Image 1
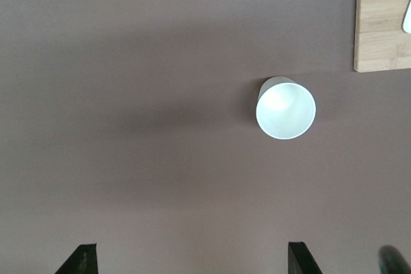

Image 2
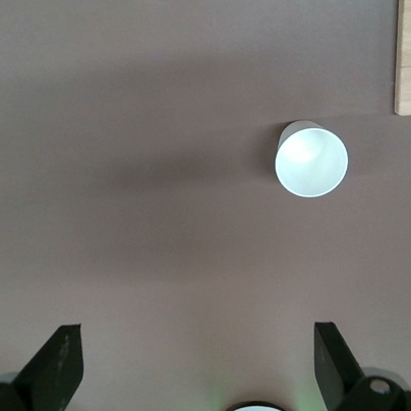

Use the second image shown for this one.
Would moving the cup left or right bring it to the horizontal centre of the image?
left

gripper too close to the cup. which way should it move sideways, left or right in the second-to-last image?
left

